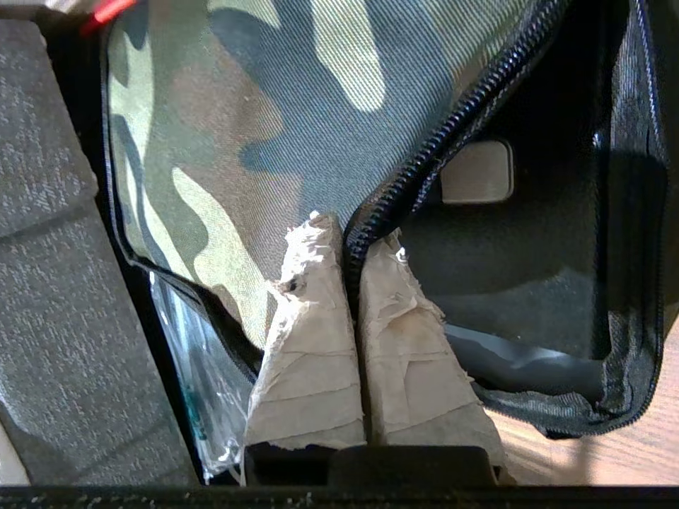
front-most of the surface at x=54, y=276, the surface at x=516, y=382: the surface at x=516, y=382
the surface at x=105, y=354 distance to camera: 64.5 cm
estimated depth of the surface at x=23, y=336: 56.3 cm
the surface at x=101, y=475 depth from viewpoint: 65.2 cm
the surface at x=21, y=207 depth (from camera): 52.7 cm
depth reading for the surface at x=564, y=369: 20.3 cm
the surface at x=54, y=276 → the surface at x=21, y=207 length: 10.5 cm
